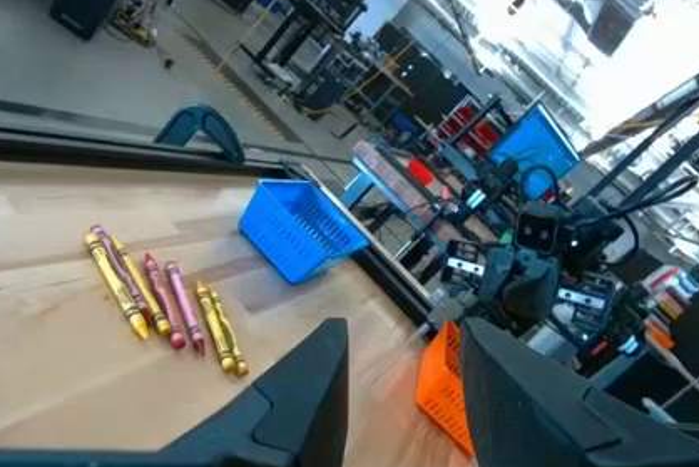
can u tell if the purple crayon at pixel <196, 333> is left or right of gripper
Left, that's it.
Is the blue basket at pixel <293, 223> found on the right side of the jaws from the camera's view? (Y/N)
N
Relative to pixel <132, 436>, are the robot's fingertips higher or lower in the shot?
The robot's fingertips are higher in the shot.
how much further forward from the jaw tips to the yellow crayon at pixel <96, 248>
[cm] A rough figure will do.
The yellow crayon at pixel <96, 248>: 25cm.
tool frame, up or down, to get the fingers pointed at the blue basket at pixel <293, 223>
Move down.
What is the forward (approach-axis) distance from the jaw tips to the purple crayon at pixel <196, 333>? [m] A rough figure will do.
Something like 0.24m.
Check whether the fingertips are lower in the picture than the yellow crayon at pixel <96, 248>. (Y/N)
Y.
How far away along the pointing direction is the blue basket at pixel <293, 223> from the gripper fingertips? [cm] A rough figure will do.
43cm more.
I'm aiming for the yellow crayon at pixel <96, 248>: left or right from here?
Left, I think.
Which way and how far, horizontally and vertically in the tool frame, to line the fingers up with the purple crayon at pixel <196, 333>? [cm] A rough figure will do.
It's 13cm to the left and 13cm down.
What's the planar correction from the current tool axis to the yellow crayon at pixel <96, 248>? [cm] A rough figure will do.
Go 19cm to the left and 7cm down.
